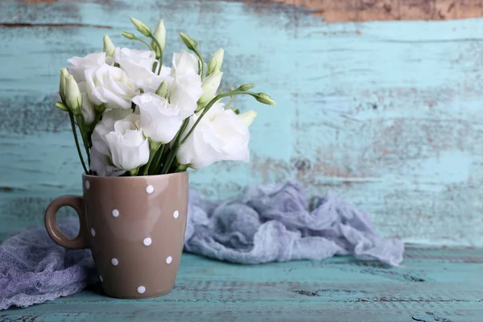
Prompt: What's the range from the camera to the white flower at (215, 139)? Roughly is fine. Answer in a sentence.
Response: The camera is separated from the white flower at (215, 139) by 0.67 m.

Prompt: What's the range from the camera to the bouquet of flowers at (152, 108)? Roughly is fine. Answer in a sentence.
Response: The camera is separated from the bouquet of flowers at (152, 108) by 0.64 m.

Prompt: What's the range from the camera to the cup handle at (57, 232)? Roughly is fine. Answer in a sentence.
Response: The camera is separated from the cup handle at (57, 232) by 0.73 m.

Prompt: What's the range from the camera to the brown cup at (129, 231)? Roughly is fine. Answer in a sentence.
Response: The camera is separated from the brown cup at (129, 231) by 0.68 m.

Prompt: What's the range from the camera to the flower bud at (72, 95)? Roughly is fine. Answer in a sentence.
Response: The camera is separated from the flower bud at (72, 95) by 0.66 m.

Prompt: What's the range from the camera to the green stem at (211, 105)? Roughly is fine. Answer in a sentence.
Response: The camera is separated from the green stem at (211, 105) by 0.68 m.

